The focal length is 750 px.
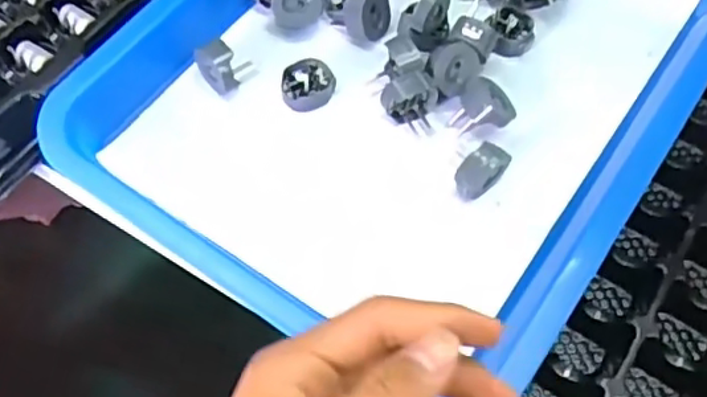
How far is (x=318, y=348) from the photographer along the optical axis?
24.9 cm

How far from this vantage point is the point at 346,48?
0.432m

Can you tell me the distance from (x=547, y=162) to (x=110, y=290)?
79.4 centimetres

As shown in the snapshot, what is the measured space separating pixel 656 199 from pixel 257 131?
212 millimetres

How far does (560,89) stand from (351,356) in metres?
0.239

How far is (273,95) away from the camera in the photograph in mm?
413

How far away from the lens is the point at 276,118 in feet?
1.343

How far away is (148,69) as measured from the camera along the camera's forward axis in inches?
15.87

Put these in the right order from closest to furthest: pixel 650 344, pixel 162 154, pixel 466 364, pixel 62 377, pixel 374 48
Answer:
pixel 466 364
pixel 650 344
pixel 162 154
pixel 374 48
pixel 62 377

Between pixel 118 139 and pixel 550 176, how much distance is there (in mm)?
227

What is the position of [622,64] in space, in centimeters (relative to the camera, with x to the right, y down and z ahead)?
(15.1, -7.5, 43.4)

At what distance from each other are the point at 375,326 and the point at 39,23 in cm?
27.3

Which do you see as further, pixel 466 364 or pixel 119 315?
pixel 119 315

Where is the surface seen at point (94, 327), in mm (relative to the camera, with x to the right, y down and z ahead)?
(-363, 181, 1031)

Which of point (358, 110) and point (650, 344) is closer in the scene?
point (650, 344)

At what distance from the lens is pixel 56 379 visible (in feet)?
3.290

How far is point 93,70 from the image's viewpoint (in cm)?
37.6

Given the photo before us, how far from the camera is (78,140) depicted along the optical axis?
1.203 ft

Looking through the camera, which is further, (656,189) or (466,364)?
(656,189)

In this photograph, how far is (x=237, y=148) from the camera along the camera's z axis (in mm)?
401

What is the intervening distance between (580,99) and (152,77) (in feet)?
0.769

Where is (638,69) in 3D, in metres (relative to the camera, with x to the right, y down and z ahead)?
(0.160, -0.072, 0.434)

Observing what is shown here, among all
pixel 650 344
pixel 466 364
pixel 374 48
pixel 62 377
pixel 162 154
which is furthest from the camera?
pixel 62 377
